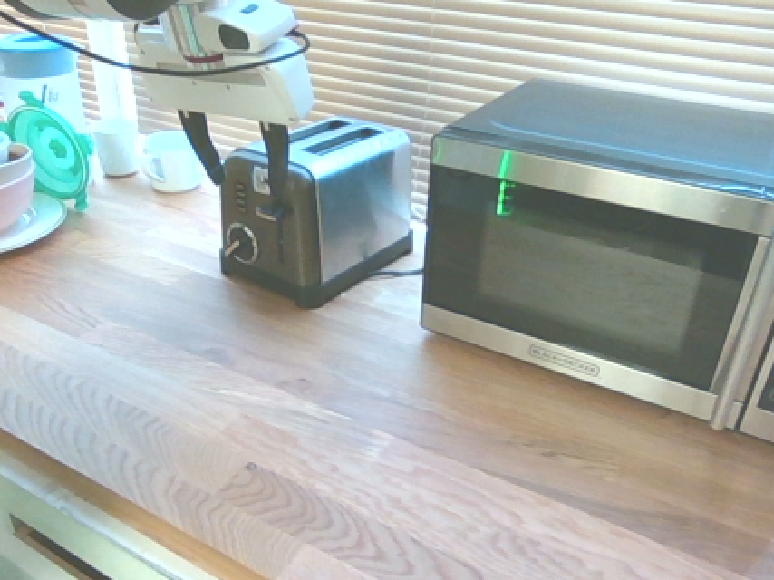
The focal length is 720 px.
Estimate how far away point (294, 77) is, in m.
0.675
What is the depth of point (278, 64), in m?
0.659
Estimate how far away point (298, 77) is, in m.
0.680
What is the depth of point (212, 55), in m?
0.688
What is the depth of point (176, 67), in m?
0.737
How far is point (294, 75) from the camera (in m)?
0.675
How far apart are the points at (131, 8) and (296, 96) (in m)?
0.171
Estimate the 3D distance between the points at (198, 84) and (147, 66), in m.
0.066
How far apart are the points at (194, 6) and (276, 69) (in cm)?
9.0
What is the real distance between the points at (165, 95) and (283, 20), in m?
0.177
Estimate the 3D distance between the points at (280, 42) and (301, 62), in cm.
2.7
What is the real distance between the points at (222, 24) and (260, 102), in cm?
8.4
